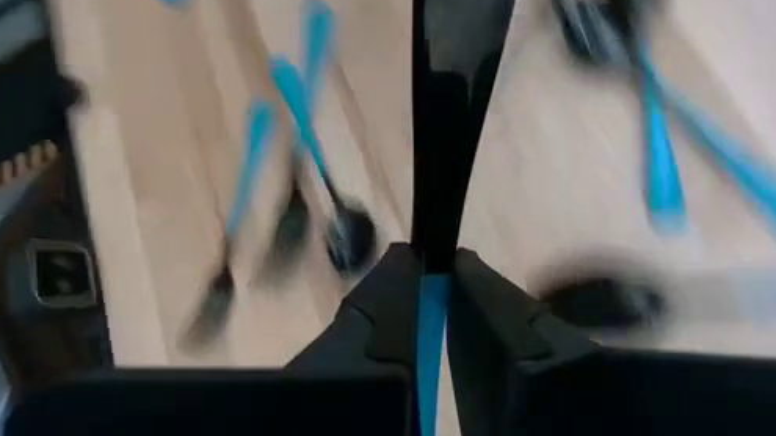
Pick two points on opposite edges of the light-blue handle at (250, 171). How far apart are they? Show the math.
Real size ≈ 8.8 cm
Edge pixels: (240, 224), (264, 100)
Size in pixels = √((264 - 240)² + (224 - 100)²) = 126 px
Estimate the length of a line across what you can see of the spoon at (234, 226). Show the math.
Real size ≈ 16.5 cm
Edge pixels: (205, 337), (267, 102)
Size in pixels = √((267 - 205)² + (337 - 102)²) = 243 px
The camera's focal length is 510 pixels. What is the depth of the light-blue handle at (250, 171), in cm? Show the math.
Depth = focal length × real size / size in pixels = 510 × 8.8 / 126 = 35.6 cm
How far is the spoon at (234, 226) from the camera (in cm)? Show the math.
Depth = focal length × real size / size in pixels = 510 × 16.5 / 243 = 34.6 cm
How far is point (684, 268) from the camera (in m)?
0.255
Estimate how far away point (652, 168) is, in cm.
26.9
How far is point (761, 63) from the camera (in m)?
0.265
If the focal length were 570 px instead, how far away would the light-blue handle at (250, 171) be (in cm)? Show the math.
Depth = focal length × real size / size in pixels = 570 × 8.8 / 126 = 39.8 cm
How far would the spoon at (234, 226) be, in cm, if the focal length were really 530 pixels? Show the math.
Depth = focal length × real size / size in pixels = 530 × 16.5 / 243 = 36.0 cm
